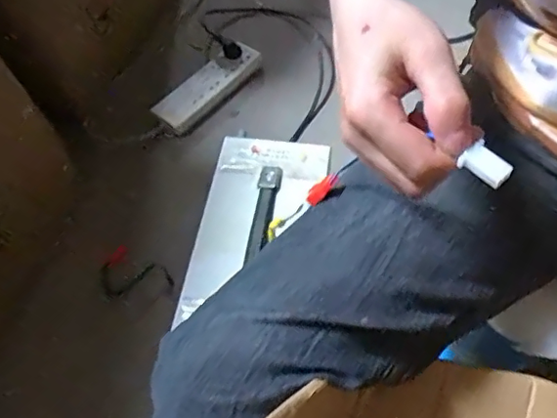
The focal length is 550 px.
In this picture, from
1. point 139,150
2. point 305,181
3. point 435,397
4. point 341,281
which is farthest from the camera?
point 139,150

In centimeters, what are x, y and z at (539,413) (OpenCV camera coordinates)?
(21.0, 16.4, 43.7)

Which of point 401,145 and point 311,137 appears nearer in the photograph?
point 401,145

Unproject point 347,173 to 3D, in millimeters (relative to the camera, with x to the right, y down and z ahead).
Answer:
(53, -27, 412)

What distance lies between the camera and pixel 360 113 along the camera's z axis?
0.234 m

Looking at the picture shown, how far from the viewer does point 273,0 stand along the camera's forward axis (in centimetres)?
130.6

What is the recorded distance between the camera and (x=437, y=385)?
44.4 cm

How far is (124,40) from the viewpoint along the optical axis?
3.472 ft

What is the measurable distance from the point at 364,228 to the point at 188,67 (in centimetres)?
96.4

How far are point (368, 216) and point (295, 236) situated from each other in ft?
0.180

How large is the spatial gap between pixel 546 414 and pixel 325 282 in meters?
0.228

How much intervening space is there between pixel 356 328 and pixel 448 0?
0.318 meters

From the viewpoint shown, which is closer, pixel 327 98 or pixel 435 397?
pixel 435 397

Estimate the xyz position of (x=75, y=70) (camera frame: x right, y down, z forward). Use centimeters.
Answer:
(-33.9, -23.3, 92.2)

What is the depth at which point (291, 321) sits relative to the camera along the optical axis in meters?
0.356

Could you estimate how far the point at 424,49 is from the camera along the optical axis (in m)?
0.226

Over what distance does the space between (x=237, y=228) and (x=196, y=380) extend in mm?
343

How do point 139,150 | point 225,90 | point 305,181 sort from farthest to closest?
point 225,90, point 139,150, point 305,181

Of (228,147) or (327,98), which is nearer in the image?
(228,147)

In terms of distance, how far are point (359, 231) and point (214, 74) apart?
28.09 inches

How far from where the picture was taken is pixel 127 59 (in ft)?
3.534

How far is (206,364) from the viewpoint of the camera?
355 millimetres

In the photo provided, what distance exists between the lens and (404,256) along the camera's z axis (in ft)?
1.222
